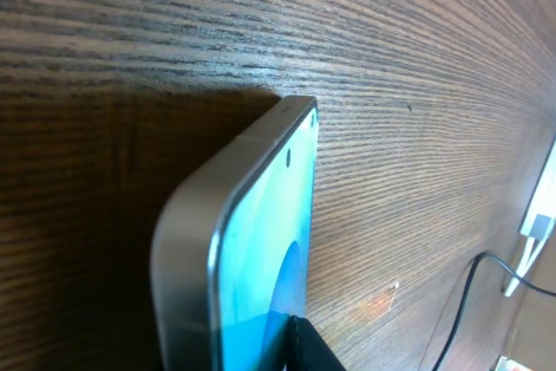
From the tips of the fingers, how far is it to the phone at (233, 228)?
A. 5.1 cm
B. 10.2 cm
A.
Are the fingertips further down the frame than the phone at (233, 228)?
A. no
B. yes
B.
